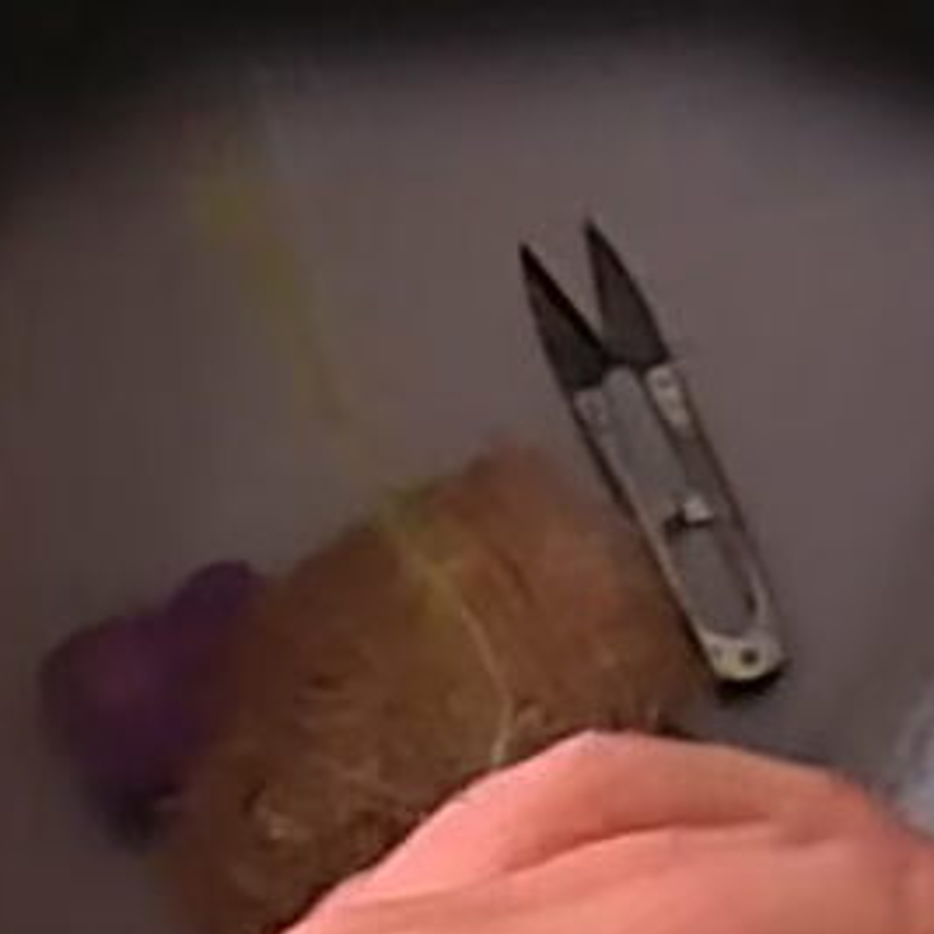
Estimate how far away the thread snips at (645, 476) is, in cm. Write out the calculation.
Edges: (525, 243), (729, 691)
Actual size ≈ 9.6 cm
Apparent size = √((729 − 525)² + (691 − 243)²) = 492 px
Focal length ≈ 2720 px
Depth = focal length × actual size / apparent size = 2720 × 9.6 / 492 = 53.1 cm
